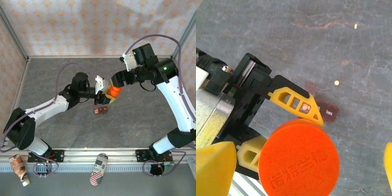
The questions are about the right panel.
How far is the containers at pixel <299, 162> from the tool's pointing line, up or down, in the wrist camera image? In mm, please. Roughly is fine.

down: 19 millimetres

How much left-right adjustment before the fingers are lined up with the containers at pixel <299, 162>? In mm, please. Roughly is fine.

left: 6 millimetres

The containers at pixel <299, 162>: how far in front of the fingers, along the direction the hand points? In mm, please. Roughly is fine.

9 millimetres

